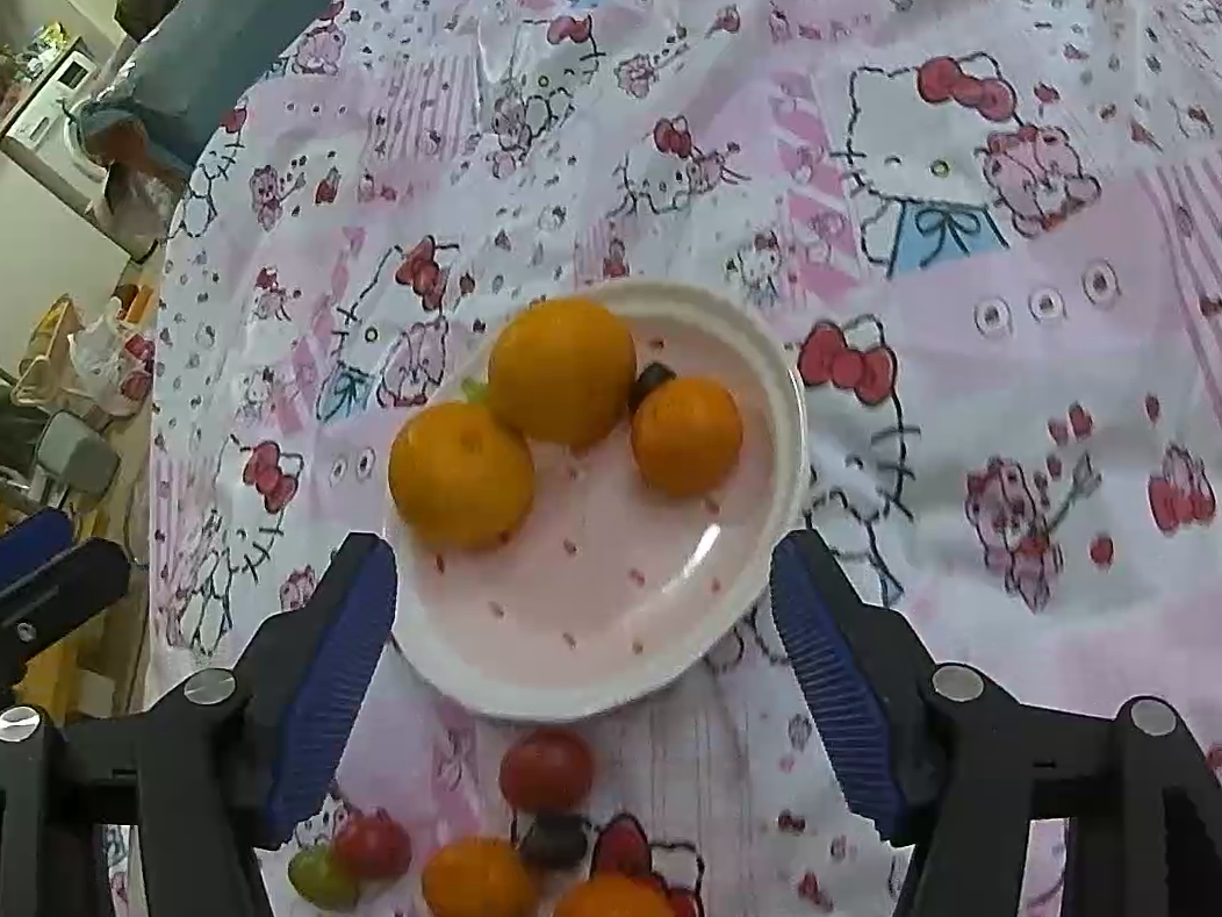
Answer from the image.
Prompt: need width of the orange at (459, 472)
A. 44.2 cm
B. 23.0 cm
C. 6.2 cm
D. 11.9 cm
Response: C

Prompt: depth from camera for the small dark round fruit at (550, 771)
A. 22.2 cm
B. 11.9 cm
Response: A

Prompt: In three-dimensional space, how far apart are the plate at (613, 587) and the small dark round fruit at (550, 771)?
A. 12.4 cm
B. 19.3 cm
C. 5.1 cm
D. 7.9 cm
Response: D

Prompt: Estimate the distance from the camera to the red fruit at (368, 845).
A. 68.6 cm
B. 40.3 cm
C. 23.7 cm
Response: C

